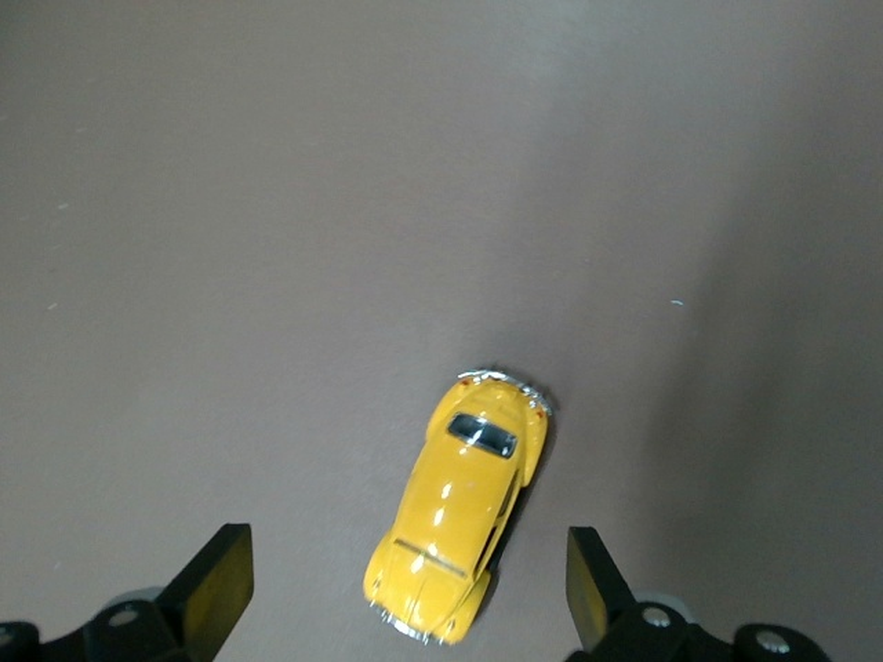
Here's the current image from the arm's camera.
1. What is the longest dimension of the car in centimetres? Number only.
10.5
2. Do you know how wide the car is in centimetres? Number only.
4.1
